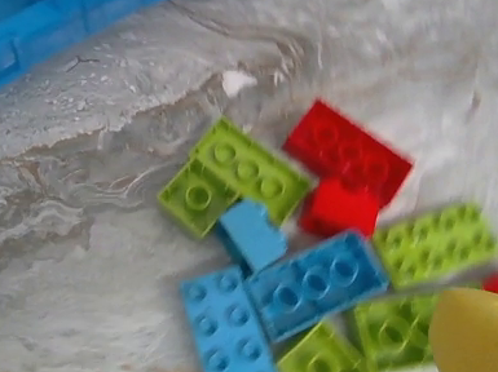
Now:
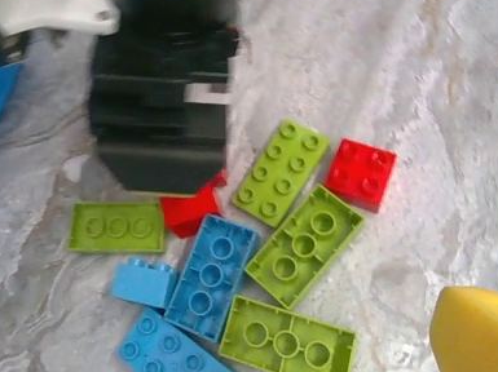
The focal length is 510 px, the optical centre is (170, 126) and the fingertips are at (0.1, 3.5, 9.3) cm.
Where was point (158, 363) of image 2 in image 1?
[213, 323]
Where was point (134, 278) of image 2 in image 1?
[250, 226]
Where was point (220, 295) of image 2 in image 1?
[310, 310]
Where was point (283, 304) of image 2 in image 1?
[368, 365]
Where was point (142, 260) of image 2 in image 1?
[266, 216]
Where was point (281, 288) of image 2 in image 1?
[371, 350]
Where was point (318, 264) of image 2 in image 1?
[418, 357]
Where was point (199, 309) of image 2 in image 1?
[280, 305]
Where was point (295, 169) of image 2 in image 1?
[454, 255]
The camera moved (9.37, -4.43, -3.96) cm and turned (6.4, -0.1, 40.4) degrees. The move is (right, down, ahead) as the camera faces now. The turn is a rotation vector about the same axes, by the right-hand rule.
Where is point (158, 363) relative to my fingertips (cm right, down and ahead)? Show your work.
Match in image 1: (213, 323)
Lens distortion: small
With the camera's turn undone = (213, 323) rotated by (-6.4, 0.1, -40.4) degrees = (358, 307)
Disparity in x = 358 - 158 = 200 px
Pixels from centre = 358 - 170 = 188 px
Depth = (focal length * move right - pixels from centre * move ahead) / disparity = (510 * 9.37 - 188 * (-3.96)) / 200 = (4778.7 - (-744.48)) / 200 = 5523.18 / 200 = 27.6 cm
Right of the camera ~ -0.7 cm
Down from the camera ~ 13.0 cm
Offset = (right, down, depth) - fingertips = (-0.7, 13.0, 27.6) - (0.1, 3.5, 9.3) = (-0.8, 9.5, 18.3) cm
Between the fingers? no
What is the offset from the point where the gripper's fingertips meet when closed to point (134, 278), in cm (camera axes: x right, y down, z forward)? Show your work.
Match in image 1: (250, 226)
Lens distortion: small
With the camera's turn undone = (250, 226) rotated by (-6.4, 0.1, -40.4) degrees = (319, 203)
Disparity in x = 319 - 134 = 185 px
Pixels from centre = 319 - 170 = 149 px
Depth = (focal length * move right - pixels from centre * move ahead) / disparity = (510 * 9.37 - 149 * (-3.96)) / 185 = (4778.7 - (-590.04)) / 185 = 5368.74 / 185 = 29.0 cm
Right of the camera = (x - centre x) * depth / focal length = (134 - 170) * 29.0 / 510 = -2.0 cm
Down from the camera = (y - centre y) * depth / focal length = (278 - 126) * 29.0 / 510 = 8.6 cm
Offset = (right, down, depth) - fingertips = (-2.0, 8.6, 29.0) - (0.1, 3.5, 9.3) = (-2.1, 5.1, 19.7) cm
Between the fingers? no
